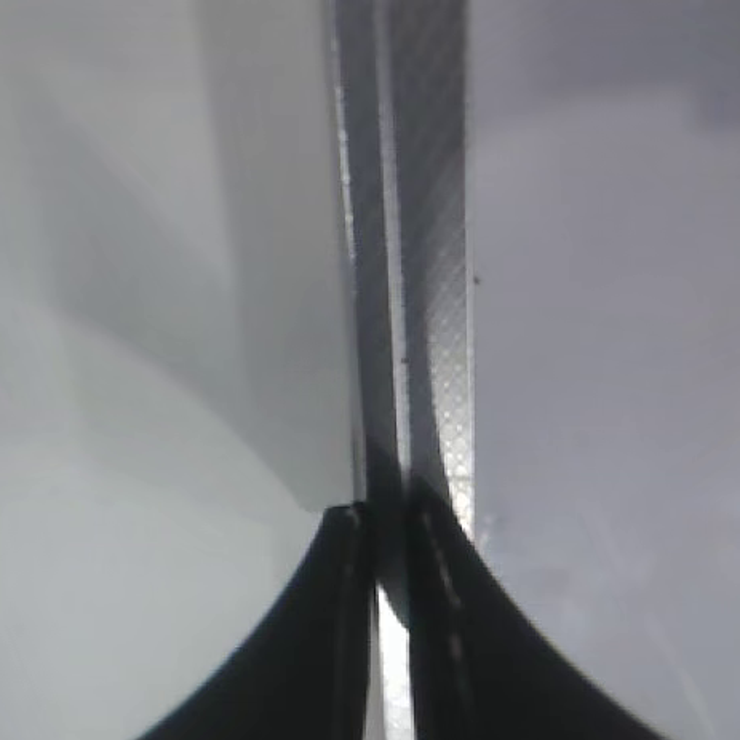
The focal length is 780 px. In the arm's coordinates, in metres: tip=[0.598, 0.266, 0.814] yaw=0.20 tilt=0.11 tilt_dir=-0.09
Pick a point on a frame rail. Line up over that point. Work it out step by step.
Frame rail: at (424, 240)
Where the gripper would land: (375, 490)
Error right in the picture ≈ 0.007 m
Error up in the picture ≈ 0.048 m
Picture right, in the arm's axes = (cos(yaw), sin(yaw)) = (cos(0.20), sin(0.20)) = (0.980, 0.199)
Picture up, in the arm's axes = (-sin(yaw), cos(yaw)) = (-0.199, 0.980)
Move = error right × picture right + error up × picture up = 0.007 × (0.980, 0.199) + 0.048 × (-0.199, 0.980) = (-0.003, 0.048) m
Target = tip + move = (0.598, 0.266) + (-0.003, 0.048) = (0.595, 0.314) m
Length of the move = √((-0.003)² + 0.048²) = 0.048 m
Lined up before the move (within 0.02 m)? 0.048 ≥ 0.02, so no
